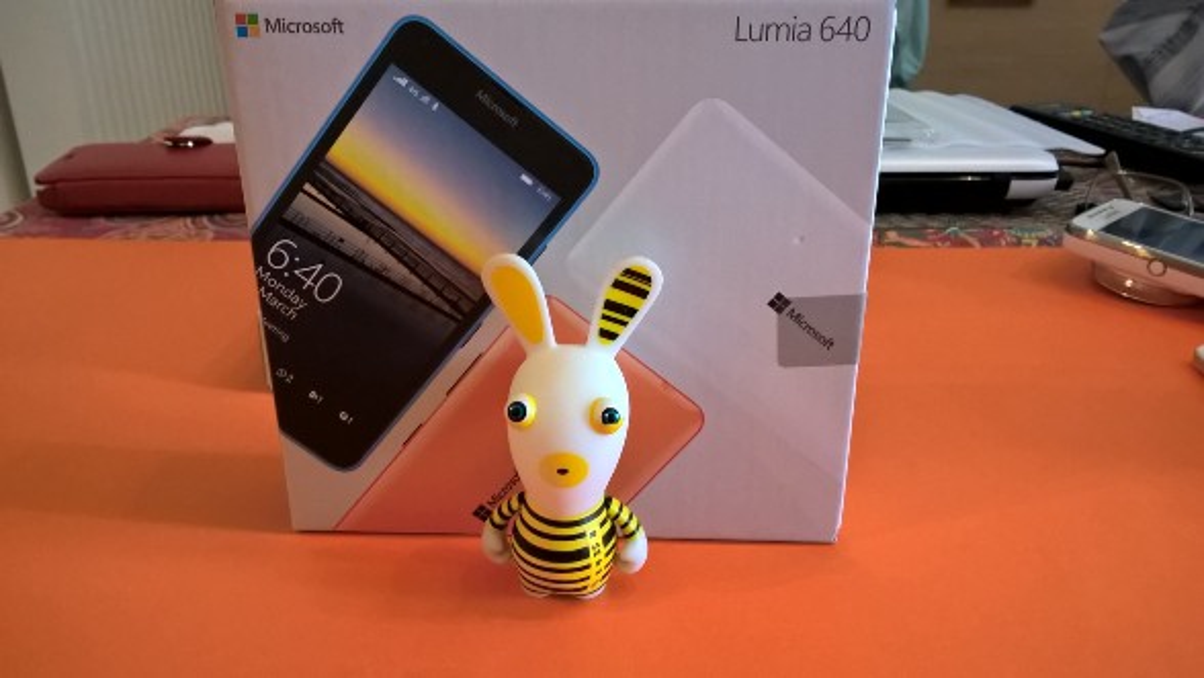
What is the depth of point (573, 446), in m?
0.236
